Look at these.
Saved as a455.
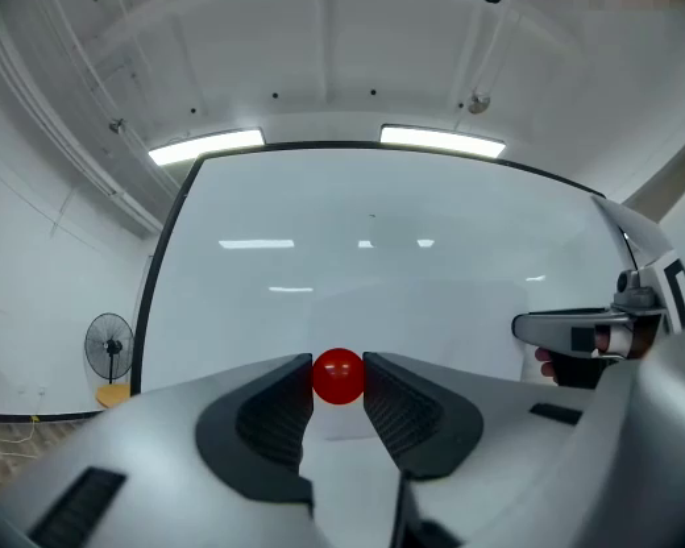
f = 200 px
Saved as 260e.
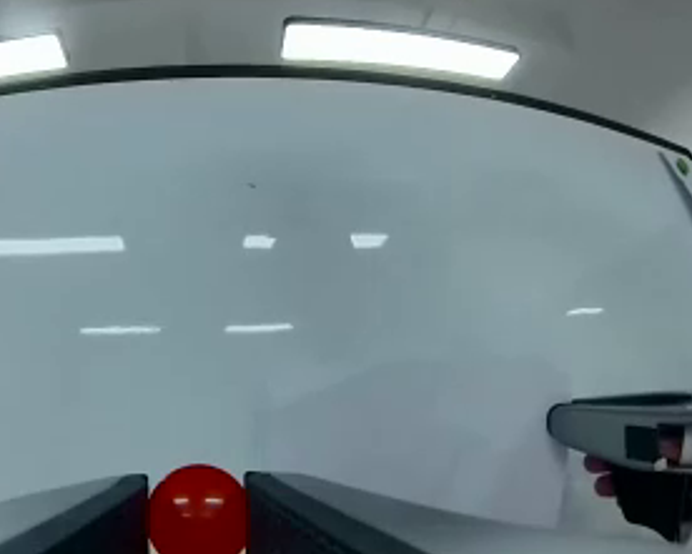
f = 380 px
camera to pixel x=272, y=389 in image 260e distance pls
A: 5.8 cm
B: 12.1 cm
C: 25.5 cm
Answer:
C: 25.5 cm
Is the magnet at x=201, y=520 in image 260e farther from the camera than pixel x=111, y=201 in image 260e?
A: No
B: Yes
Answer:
A: No
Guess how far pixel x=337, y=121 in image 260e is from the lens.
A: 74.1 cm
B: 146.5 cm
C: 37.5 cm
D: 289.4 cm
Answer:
C: 37.5 cm
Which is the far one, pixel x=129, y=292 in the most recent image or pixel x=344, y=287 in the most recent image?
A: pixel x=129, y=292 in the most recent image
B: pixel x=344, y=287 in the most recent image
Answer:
B: pixel x=344, y=287 in the most recent image
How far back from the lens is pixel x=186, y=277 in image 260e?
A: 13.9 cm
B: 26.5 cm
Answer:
B: 26.5 cm
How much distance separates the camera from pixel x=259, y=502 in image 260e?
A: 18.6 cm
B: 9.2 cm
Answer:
B: 9.2 cm
